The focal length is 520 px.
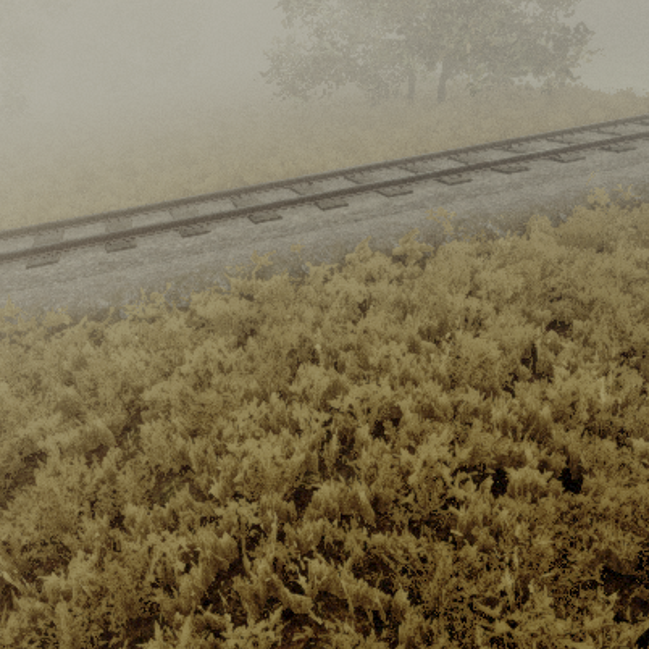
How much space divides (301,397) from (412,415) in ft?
4.35

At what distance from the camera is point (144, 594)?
364cm

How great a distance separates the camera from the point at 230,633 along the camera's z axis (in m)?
3.37

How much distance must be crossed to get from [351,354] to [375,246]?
3.43 m

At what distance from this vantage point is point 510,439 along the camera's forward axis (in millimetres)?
4916

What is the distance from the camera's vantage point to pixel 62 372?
6334mm

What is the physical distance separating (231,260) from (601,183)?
7.56 m

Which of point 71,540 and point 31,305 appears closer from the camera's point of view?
point 71,540

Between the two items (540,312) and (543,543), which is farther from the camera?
(540,312)

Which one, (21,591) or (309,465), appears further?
(309,465)

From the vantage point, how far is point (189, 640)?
10.7 ft

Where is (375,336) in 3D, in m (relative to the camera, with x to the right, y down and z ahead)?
(0.55, 0.14, 6.21)

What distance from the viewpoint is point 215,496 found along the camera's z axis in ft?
14.7

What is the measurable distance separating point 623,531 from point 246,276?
5.46m

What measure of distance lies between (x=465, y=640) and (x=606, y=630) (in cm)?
97

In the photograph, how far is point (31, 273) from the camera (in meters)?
8.21

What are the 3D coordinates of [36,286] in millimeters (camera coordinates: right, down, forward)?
(-4816, -629, 8026)

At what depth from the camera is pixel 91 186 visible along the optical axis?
14924 millimetres

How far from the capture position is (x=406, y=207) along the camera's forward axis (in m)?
10.3

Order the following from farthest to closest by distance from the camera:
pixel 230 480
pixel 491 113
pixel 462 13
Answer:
pixel 491 113 > pixel 462 13 > pixel 230 480

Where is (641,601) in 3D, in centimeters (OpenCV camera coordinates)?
(217, 193, 397)

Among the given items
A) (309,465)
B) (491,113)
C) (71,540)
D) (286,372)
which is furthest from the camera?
(491,113)
